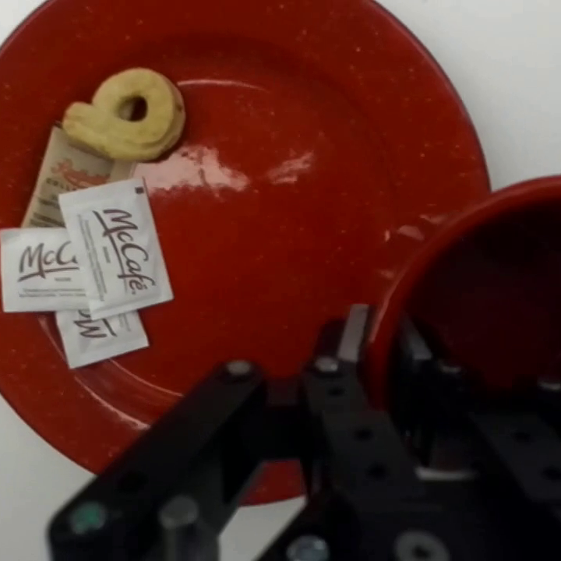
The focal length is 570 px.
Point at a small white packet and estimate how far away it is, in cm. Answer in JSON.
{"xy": [104, 211], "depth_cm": 28.9}
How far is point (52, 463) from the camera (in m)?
0.328
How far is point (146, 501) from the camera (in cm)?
8.5
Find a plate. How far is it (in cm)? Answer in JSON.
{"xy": [326, 157], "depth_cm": 27.8}
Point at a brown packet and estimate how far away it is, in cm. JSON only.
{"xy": [77, 170], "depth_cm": 28.8}
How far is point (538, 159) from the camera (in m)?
0.273
